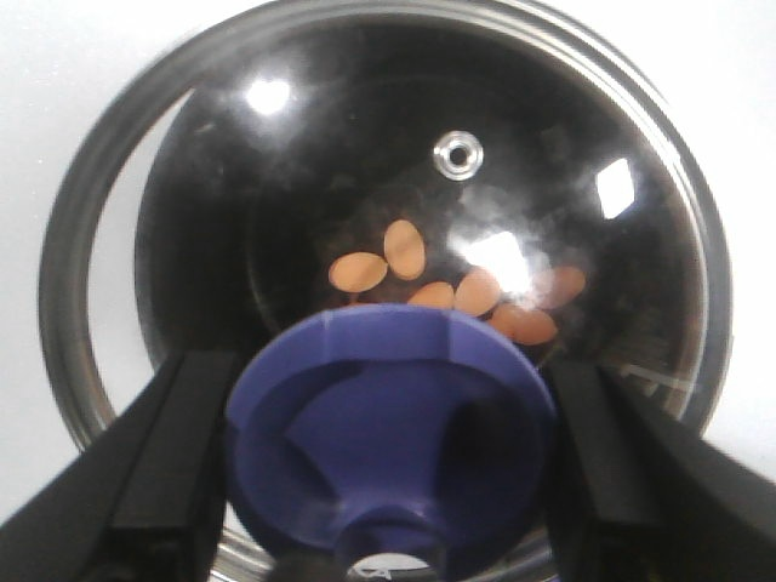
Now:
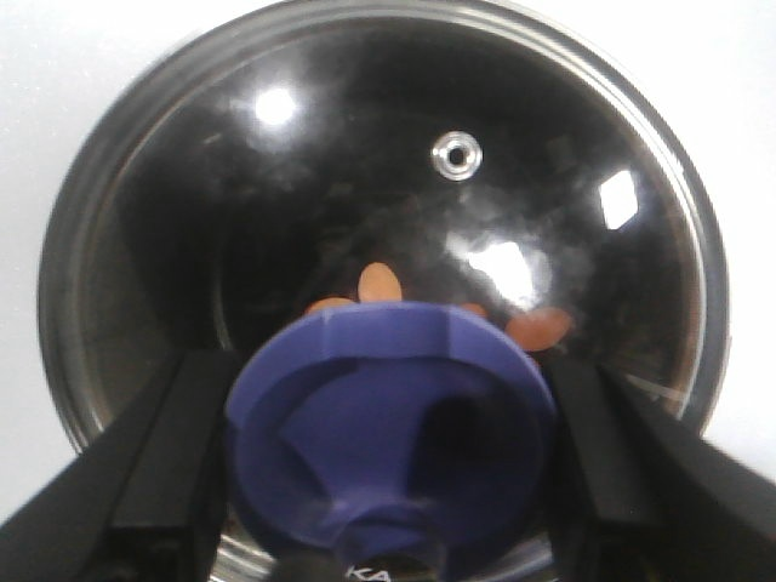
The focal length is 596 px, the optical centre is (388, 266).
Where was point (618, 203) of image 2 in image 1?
[617, 177]
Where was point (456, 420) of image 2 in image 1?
moved
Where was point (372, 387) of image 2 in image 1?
moved
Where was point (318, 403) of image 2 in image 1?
moved
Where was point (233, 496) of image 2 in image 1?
on the gripper
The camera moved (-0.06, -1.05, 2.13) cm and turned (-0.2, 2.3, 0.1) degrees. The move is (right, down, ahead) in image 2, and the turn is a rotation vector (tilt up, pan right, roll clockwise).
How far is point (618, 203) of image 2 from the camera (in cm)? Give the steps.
Same point in image 1: (617, 177)
Lens distortion: small
Corrected for the turn = (617, 177) rotated by (0.2, -2.3, -0.1) degrees = (590, 176)
Disparity in x = 590 - 618 = -28 px
Pixels from centre = 590 - 388 = 202 px
Depth = (focal length × move right - pixels from centre × move ahead) / disparity = (596 × (-0.06) - 202 × 2.13) / (-28) = (-35.76 - 430.26) / (-28) = -466.02 / (-28) = 16.6 cm
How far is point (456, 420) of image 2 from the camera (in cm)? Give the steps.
Same point in image 1: it moved, so can't triangulate
Estimated depth ≈ 9.1 cm
